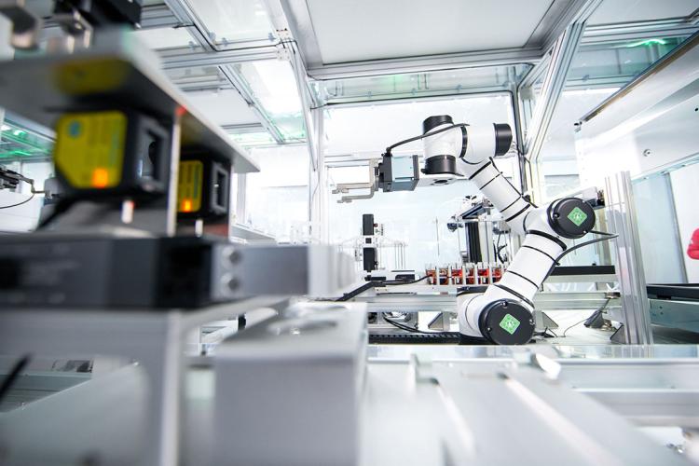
Query: need width of the metal post at pixel (551, 99)
[A] 0.059m [B] 0.032m
Result: [A]
Query: If you measured the aluminum frame profile at pixel (629, 259) with a tape, what would you get along its longest side?
[A] 0.418m [B] 0.254m
Result: [A]
Query: Identify the one closer to the camera: the metal frame beam at pixel (427, 62) or the aluminum frame profile at pixel (629, 259).
[A] the aluminum frame profile [B] the metal frame beam
Result: [A]
Query: Estimate the physical length of the metal frame beam at pixel (427, 62) from the picture.
[A] 1.666m [B] 0.812m [C] 1.163m
Result: [B]
Query: Does the metal post at pixel (551, 99) or the white robot arm segment at pixel (522, 220) sit farther from the camera?
[A] the white robot arm segment [B] the metal post
Result: [B]
